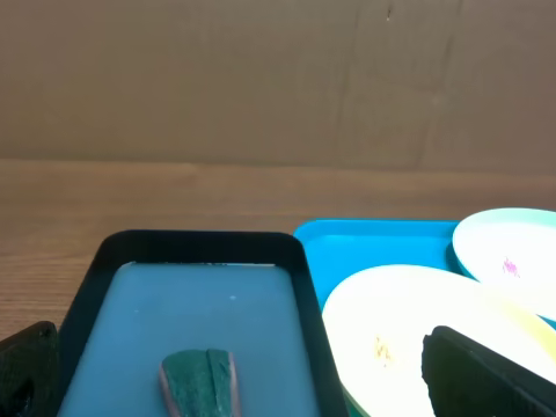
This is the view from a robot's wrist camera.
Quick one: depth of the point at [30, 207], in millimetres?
About 449 millimetres from the camera.
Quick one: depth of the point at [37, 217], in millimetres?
About 433 millimetres from the camera.
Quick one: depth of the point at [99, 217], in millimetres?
About 445 millimetres from the camera.
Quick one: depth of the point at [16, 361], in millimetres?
About 72 millimetres from the camera.
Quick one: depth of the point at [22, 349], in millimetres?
About 74 millimetres from the camera.
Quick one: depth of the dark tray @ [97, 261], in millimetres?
About 316 millimetres from the camera.
